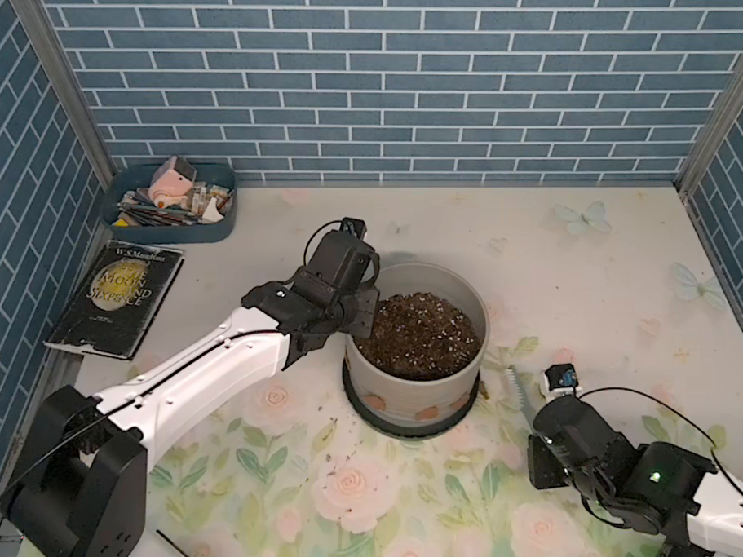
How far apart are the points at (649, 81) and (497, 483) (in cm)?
74.6
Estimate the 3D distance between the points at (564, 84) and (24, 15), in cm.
91.1
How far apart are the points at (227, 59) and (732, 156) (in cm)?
94.6
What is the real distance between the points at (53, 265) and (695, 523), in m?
1.016
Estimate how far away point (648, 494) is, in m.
0.574
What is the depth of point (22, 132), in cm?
96.1
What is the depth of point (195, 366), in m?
0.516
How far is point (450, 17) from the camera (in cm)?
98.4
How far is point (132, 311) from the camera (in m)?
1.015
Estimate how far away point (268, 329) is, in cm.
57.8
